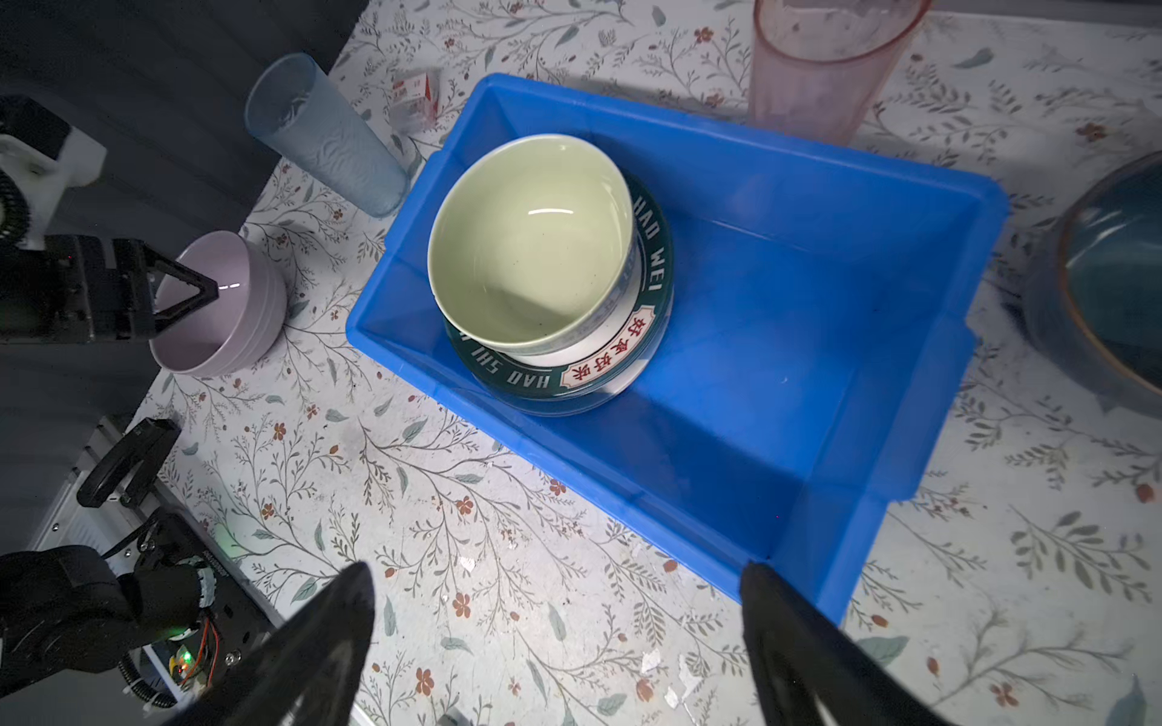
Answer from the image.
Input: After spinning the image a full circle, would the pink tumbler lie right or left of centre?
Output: right
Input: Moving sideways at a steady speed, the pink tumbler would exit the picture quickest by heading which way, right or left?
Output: right
